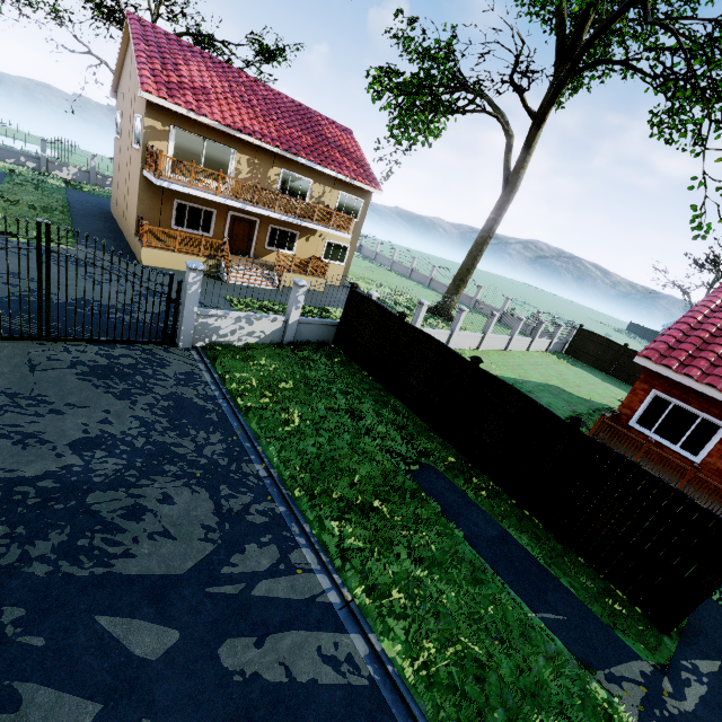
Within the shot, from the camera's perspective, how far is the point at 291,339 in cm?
1295

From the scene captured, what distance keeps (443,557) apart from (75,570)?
567 cm

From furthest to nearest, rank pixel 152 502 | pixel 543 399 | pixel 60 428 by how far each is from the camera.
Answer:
pixel 543 399, pixel 60 428, pixel 152 502

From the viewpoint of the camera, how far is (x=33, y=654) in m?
3.83

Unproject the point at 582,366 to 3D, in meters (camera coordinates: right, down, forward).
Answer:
(16.45, 0.38, 26.78)

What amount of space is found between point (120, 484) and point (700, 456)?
1506cm

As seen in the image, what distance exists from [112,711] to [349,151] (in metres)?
26.3

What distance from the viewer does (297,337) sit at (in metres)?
13.2

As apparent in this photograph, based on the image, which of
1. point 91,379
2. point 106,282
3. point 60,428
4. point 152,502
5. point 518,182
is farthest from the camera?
point 518,182

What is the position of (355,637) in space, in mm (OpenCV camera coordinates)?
(-71, 3869, 5043)

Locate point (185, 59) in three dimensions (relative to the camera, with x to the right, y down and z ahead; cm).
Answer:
(-859, -1477, 1767)

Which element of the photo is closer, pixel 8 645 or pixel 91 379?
pixel 8 645

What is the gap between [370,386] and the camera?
1195cm

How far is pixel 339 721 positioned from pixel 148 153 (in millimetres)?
19806

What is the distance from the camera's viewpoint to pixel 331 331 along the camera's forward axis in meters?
14.0

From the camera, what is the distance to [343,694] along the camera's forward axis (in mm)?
4402

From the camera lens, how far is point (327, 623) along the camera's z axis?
16.7 feet

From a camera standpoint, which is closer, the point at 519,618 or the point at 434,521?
the point at 519,618

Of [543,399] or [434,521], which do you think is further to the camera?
[543,399]

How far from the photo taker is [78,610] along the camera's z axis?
4289 mm

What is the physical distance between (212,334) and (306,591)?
8.20m

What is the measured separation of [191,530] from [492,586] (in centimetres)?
522

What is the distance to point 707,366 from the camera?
10789mm
